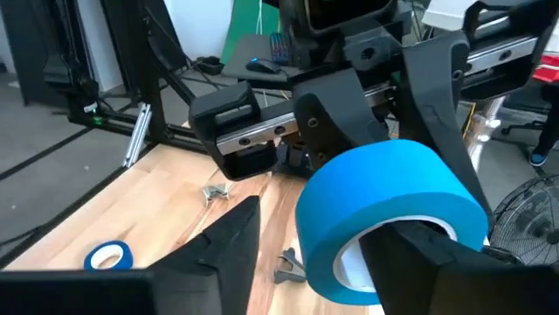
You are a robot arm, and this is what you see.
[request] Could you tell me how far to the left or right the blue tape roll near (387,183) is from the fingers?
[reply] About 1.9cm right.
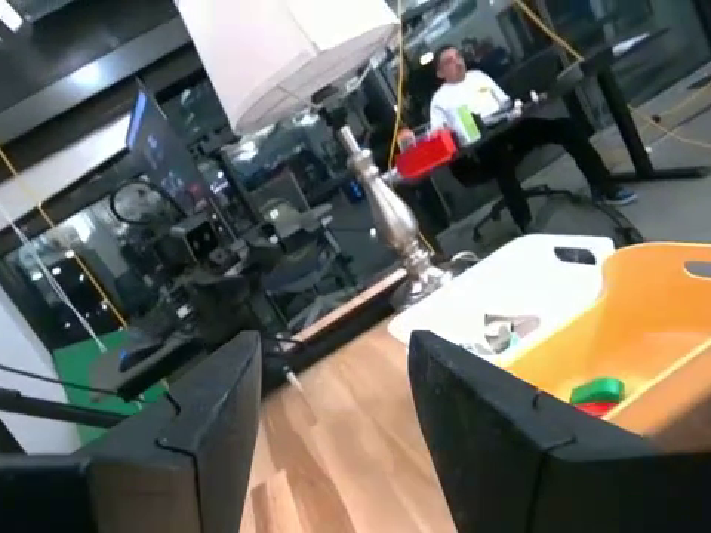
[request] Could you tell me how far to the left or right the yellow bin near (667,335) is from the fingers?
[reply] About 29.1cm right.
